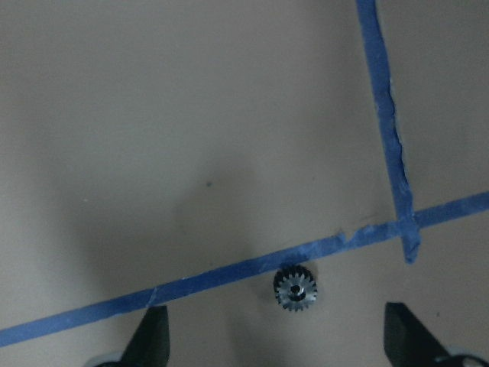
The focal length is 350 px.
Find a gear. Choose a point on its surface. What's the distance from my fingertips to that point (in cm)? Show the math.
Where the fingertips would meet: pixel (274, 312), depth ≈ 16.0 cm
Gear: pixel (294, 283), depth ≈ 18.0 cm
Ahead = object depth - fingertip depth = 18.0 - 16.0 = 2.0 cm
Right of the fingertips ≈ 1.2 cm
Down from the fingertips ≈ -0.7 cm
Distance = sqrt(ahead^2 + right^2 + down^2) = sqrt(2.0^2 + 1.2^2 + (-0.7)^2) = 2.4 cm
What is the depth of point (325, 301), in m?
0.19
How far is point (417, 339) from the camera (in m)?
0.12
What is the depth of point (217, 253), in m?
0.19
